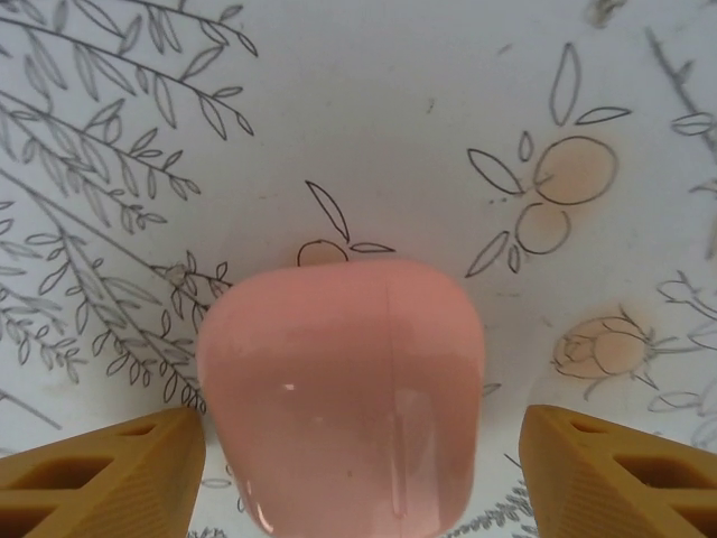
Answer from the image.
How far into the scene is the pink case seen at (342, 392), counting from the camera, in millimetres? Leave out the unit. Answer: 62
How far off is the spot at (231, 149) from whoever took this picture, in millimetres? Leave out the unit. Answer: 64
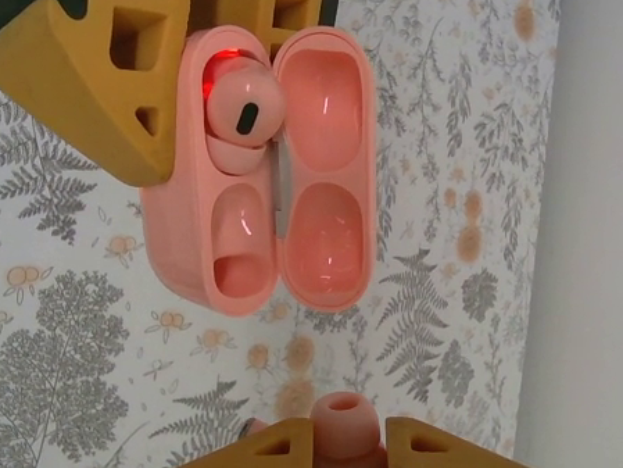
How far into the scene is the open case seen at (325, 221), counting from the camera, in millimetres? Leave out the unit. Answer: 122
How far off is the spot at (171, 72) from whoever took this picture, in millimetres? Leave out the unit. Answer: 107
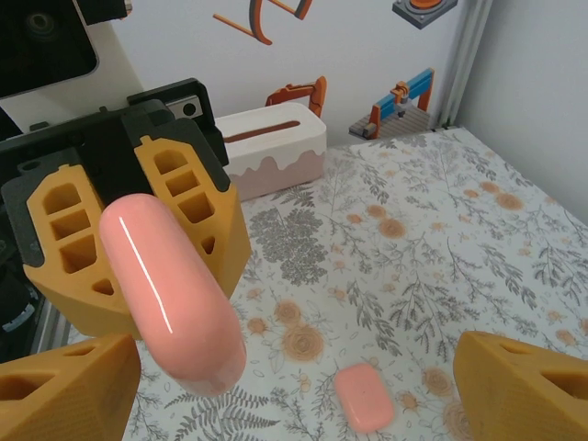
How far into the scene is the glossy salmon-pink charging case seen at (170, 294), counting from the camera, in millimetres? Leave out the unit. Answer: 84
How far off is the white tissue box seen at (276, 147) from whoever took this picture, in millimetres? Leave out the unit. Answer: 533
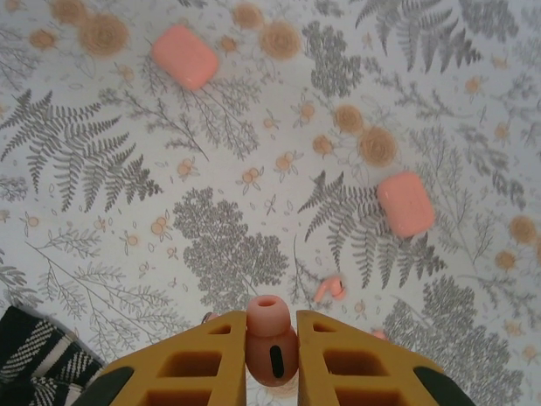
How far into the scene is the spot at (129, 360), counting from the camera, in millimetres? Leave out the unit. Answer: 67
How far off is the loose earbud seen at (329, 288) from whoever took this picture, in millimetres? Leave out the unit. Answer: 319
